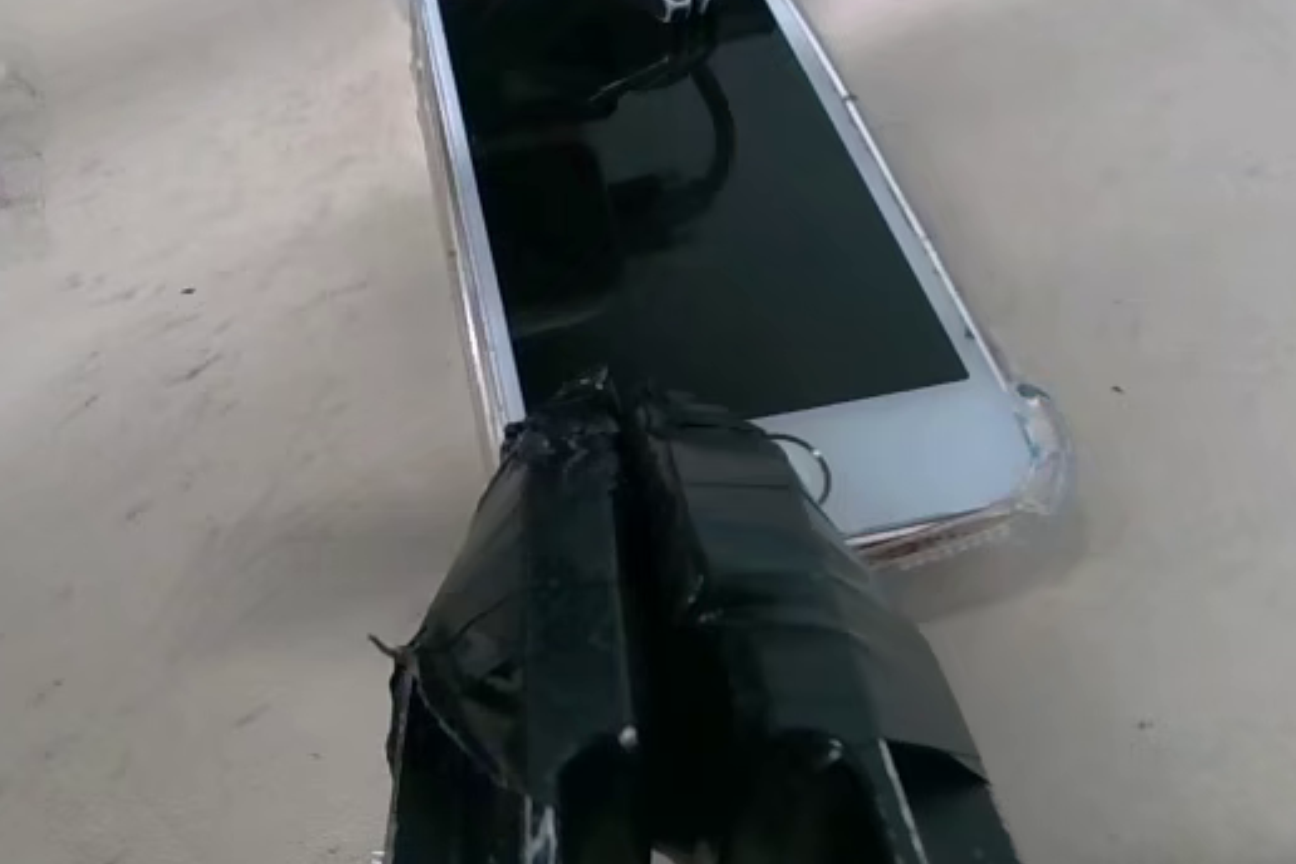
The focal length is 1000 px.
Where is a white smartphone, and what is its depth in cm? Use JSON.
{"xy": [774, 282], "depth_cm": 12.3}
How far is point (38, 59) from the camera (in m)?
0.184
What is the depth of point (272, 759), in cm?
10.6
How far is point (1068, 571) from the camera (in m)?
0.104
